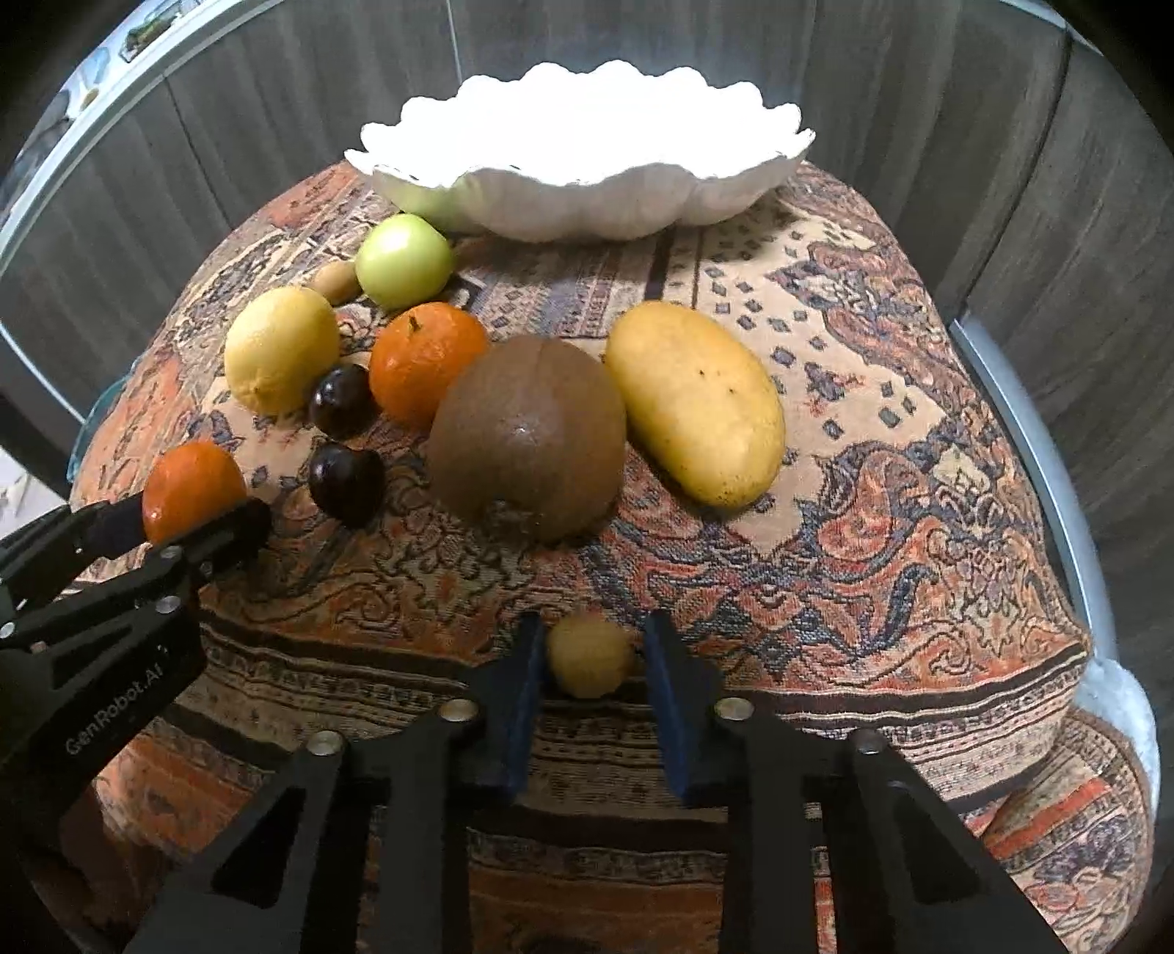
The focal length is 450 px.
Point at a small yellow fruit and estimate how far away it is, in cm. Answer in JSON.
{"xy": [283, 343], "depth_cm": 13.6}
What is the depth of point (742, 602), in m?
0.129
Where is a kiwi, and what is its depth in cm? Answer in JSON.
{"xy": [527, 432], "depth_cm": 10.5}
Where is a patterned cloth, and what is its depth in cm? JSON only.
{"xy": [890, 591], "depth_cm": 12.6}
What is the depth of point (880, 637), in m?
0.119
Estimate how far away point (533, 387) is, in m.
0.109
